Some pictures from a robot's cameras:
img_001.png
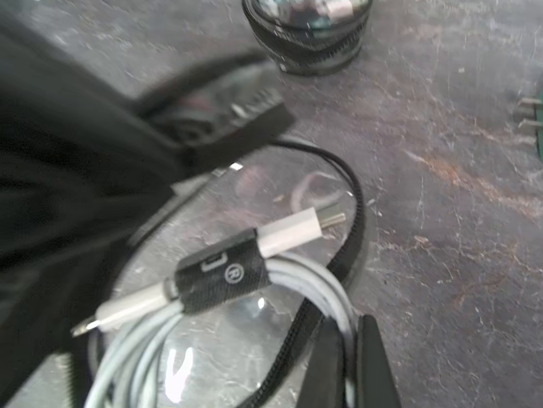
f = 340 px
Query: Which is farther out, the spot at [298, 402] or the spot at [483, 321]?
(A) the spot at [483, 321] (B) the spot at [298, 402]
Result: A
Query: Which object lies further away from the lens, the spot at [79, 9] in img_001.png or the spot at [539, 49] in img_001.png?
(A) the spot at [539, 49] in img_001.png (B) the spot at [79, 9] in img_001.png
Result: B
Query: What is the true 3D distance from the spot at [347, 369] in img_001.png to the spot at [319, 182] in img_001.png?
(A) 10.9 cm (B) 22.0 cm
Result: A
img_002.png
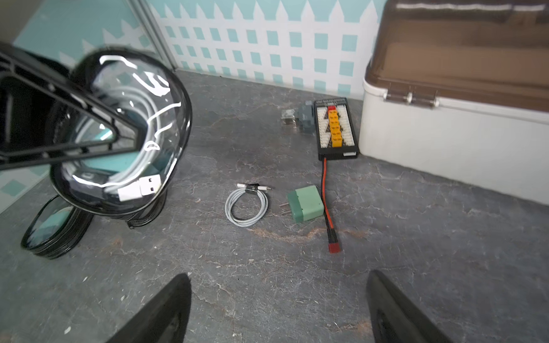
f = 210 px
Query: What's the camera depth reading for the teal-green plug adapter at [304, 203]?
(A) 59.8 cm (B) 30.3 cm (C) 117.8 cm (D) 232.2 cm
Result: B
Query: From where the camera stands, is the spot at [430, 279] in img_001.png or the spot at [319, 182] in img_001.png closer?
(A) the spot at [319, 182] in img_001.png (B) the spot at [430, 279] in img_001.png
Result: B
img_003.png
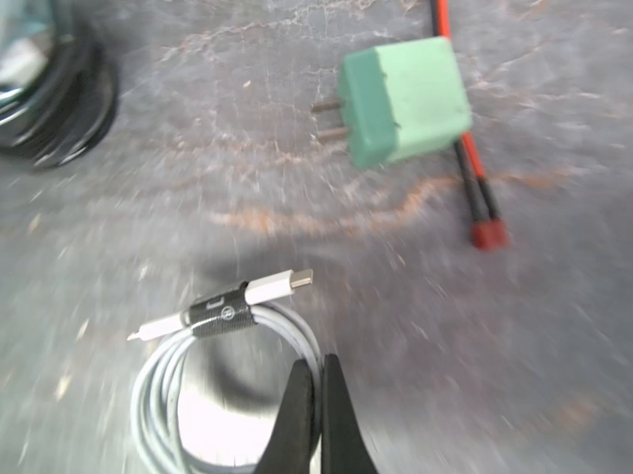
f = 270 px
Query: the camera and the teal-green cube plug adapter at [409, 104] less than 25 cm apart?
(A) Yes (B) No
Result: A
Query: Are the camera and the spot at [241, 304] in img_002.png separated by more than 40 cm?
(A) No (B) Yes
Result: A
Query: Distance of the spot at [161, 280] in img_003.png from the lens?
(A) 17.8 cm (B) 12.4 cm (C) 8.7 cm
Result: B
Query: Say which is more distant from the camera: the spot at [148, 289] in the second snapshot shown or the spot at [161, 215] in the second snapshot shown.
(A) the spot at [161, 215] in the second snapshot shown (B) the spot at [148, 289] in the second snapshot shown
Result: A
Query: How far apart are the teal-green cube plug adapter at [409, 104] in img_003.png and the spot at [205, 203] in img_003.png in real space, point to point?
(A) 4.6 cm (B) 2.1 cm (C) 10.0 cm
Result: C
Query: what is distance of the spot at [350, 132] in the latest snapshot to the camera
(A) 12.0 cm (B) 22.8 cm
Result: A
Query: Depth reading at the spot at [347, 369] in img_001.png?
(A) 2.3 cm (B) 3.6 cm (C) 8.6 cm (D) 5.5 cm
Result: C
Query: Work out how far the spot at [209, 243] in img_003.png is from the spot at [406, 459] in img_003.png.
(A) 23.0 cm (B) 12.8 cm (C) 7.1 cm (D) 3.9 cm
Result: B
